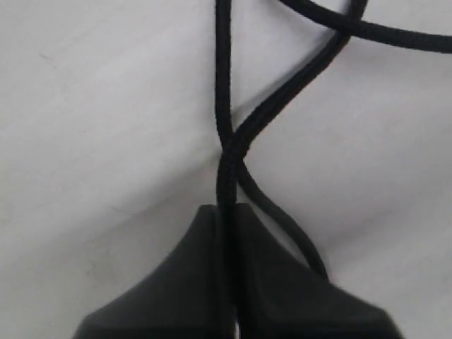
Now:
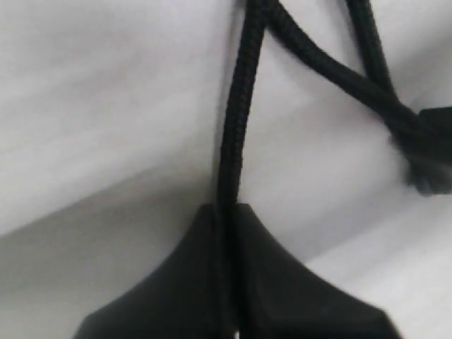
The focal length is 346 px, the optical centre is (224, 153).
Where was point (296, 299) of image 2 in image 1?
on the gripper
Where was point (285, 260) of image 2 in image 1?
on the gripper
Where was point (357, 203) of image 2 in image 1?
out of view
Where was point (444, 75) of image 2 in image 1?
out of view
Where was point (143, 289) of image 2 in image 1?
on the gripper
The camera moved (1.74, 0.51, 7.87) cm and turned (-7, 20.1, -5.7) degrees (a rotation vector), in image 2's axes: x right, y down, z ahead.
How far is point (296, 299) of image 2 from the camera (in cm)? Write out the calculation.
In image 1: it moves with the camera, so can't triangulate
Depth ≈ 6.2 cm
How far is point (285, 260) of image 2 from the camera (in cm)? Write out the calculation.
In image 1: it moves with the camera, so can't triangulate
Depth ≈ 8.0 cm
